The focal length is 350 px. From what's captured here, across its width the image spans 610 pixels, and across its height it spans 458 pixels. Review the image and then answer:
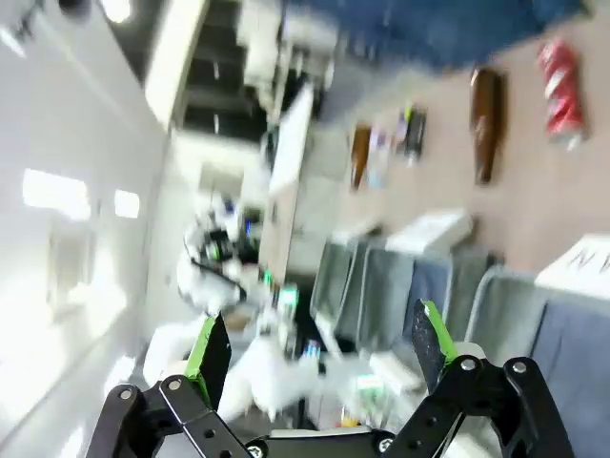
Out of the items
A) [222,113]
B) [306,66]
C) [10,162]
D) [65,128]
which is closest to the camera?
[10,162]

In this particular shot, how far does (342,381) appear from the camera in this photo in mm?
974

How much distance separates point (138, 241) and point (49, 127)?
2.738 meters

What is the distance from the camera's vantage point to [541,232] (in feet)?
1.274

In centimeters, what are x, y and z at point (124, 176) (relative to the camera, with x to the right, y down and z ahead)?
(-211.5, -69.2, 366.6)

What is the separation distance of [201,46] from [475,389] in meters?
6.366

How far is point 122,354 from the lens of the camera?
387.0cm

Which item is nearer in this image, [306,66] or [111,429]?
[111,429]

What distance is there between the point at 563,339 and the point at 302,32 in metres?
4.696

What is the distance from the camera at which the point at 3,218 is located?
1.516 metres

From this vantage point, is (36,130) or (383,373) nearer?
(383,373)

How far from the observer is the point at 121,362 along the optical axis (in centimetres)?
382.9

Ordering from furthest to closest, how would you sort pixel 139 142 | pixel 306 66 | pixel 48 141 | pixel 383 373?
1. pixel 306 66
2. pixel 139 142
3. pixel 48 141
4. pixel 383 373

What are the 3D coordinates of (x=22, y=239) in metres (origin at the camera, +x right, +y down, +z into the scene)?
(-1.855, 0.030, 1.751)

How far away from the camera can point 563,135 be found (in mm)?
329

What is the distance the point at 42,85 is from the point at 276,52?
4.022m

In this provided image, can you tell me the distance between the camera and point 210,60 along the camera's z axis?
17.406 ft

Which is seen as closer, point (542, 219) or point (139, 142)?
point (542, 219)

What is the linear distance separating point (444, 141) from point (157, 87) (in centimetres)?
547.3

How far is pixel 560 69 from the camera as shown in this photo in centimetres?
31.5

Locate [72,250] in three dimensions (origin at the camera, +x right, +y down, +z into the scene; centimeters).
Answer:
(-201.2, 13.1, 255.4)

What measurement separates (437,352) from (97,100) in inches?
134.87

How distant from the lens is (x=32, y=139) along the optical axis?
173.1 cm
